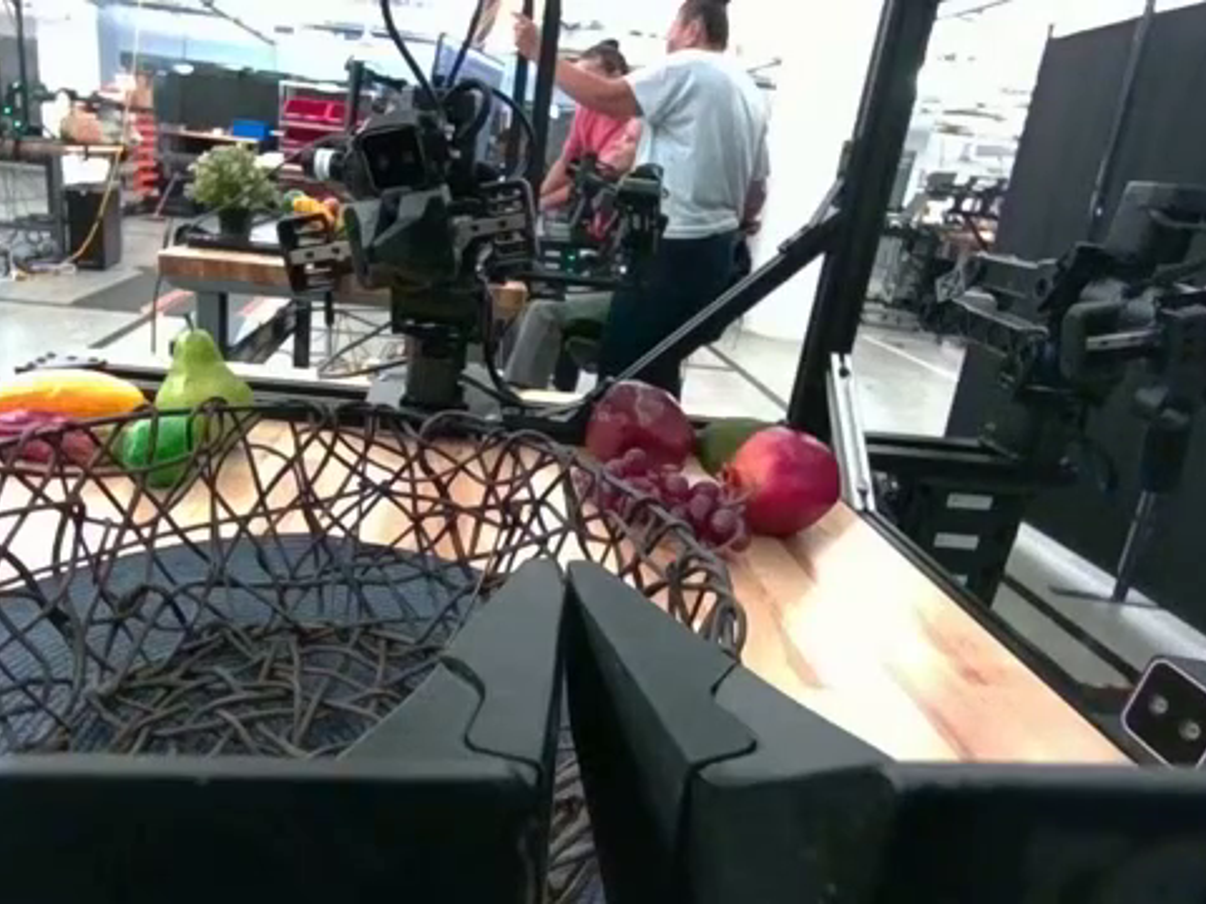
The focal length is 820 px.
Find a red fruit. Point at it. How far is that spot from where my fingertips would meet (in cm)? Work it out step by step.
Where the fingertips would meet: at (575, 601), depth ≈ 11.0 cm
Red fruit: at (782, 473), depth ≈ 58.7 cm
Forward = object depth - fingertip depth = 58.7 - 11.0 = 47.7 cm
Right of the fingertips ≈ 19.4 cm
Down from the fingertips ≈ -0.8 cm
Straight-line distance = √(forward² + right² + down²) = √(47.7² + 19.4² + (-0.8)²) = 51.5 cm
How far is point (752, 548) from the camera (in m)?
0.583
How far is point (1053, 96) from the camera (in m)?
2.747
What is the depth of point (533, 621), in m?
0.084
